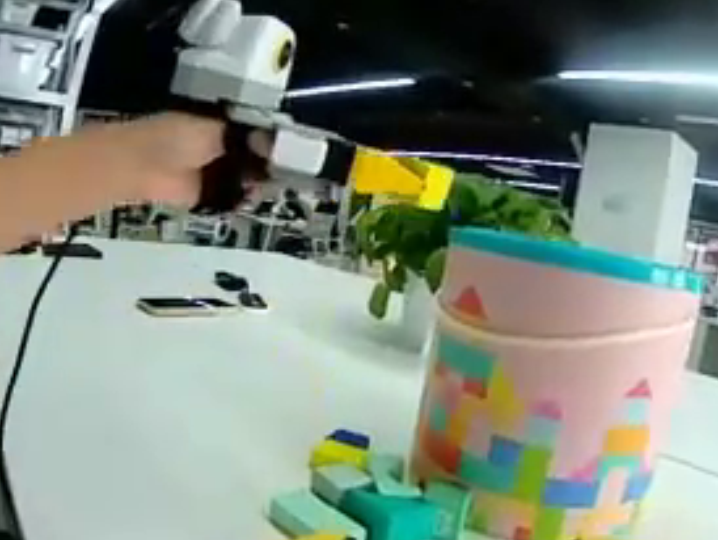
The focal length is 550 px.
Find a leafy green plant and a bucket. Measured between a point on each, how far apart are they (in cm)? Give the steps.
Leafy green plant: at (402, 237), depth ≈ 80.9 cm
Bucket: at (559, 360), depth ≈ 33.1 cm
Offset in the image plane ≈ 18.0 cm
Depth offset = 80.9 − 33.1 = 47.8 cm
Total distance = √(offset in the image plane² + depth offset²) = √(18.0² + 47.8²) = 51.1 cm
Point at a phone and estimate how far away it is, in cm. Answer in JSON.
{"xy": [163, 308], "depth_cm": 78.9}
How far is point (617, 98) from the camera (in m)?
4.85
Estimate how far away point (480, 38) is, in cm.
414.7
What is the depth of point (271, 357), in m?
0.69
